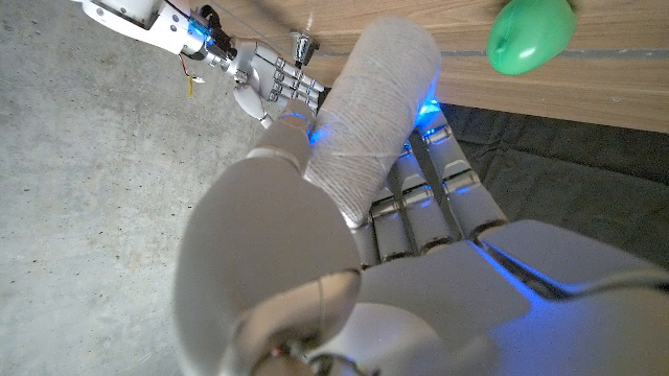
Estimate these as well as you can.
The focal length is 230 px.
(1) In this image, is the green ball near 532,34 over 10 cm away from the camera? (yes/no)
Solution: Yes.
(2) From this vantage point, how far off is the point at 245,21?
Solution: Approximately 57.9 cm.
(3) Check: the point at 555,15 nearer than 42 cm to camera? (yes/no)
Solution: Yes.
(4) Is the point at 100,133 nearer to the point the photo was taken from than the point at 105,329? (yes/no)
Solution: Yes.
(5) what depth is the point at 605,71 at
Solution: Approximately 32.0 cm.
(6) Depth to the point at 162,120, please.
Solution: Approximately 72.5 cm.
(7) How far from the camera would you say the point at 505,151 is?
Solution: Approximately 64.1 cm.
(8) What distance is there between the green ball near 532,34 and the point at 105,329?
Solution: Approximately 128.4 cm.
